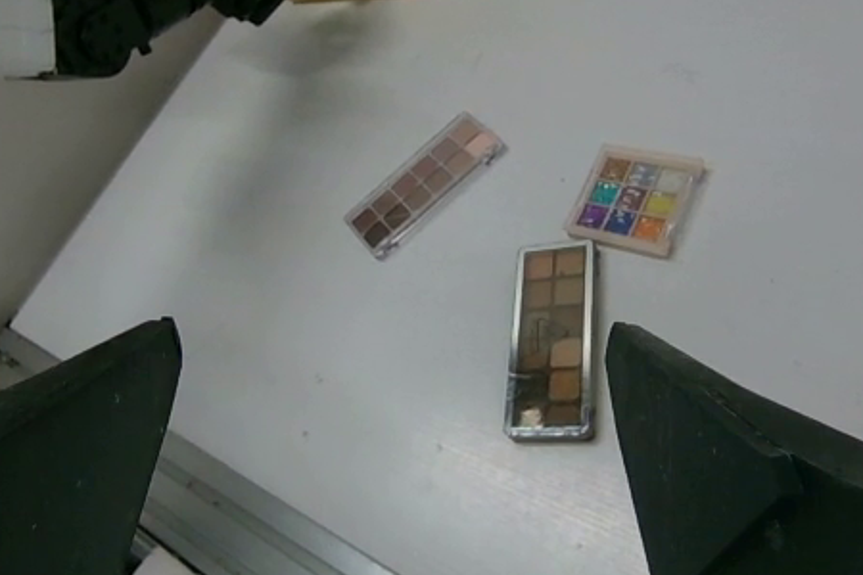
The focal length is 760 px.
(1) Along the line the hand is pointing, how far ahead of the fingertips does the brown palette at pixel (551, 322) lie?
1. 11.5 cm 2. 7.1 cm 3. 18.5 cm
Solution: 3. 18.5 cm
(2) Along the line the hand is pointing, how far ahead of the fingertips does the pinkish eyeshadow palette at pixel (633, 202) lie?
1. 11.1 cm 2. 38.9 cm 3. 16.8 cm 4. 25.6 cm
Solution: 4. 25.6 cm
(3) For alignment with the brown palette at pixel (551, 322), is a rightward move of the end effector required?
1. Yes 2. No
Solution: 1. Yes
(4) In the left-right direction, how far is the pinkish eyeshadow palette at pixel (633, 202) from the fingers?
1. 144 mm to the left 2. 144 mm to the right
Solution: 2. 144 mm to the right
